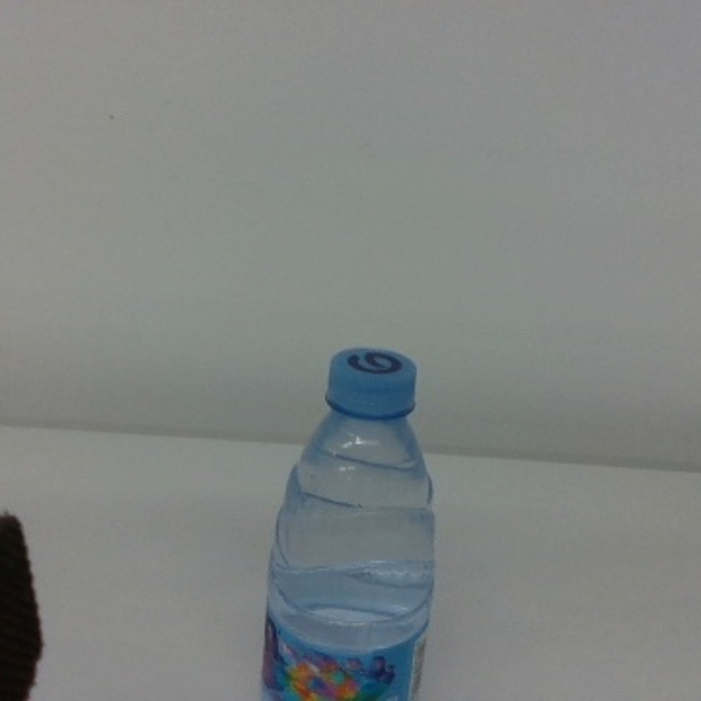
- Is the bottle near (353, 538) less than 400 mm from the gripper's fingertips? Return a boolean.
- True
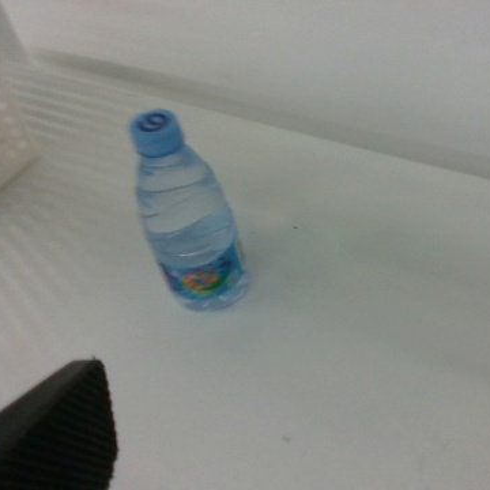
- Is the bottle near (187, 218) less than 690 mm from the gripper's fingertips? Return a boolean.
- True
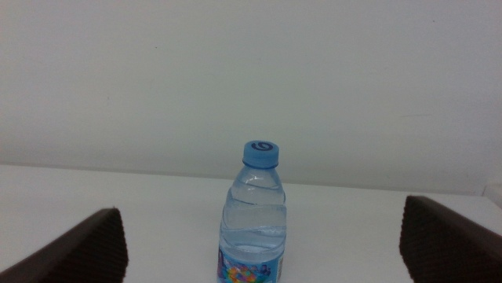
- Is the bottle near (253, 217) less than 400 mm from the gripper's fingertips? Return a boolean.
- True
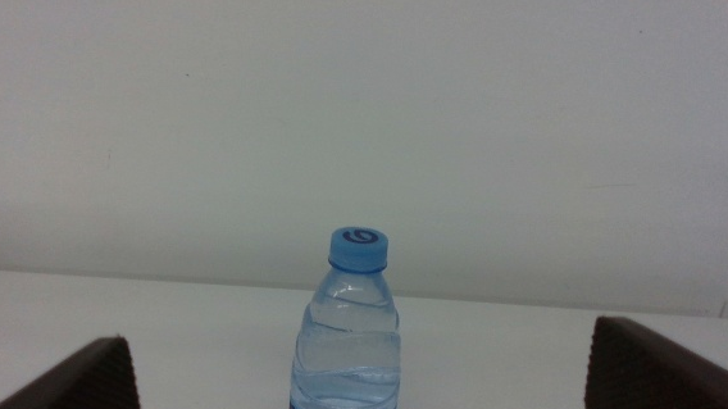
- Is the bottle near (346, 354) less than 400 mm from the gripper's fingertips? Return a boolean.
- True
